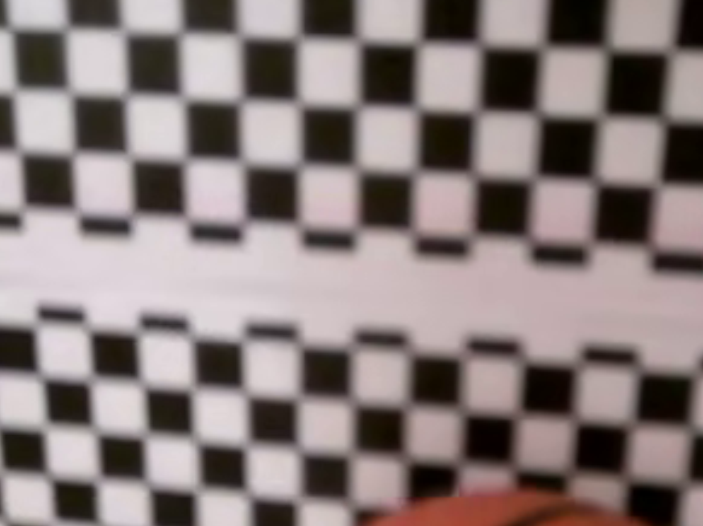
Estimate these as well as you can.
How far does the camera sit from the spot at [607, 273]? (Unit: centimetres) 10.5cm.
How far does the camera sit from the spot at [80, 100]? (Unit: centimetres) 11.6cm.
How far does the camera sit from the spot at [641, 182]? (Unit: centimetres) 10.2cm.
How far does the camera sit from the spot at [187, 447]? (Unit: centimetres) 12.3cm.
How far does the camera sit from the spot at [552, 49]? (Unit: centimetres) 10.1cm.
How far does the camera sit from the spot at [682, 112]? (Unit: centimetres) 9.9cm.
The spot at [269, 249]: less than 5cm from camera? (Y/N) N.
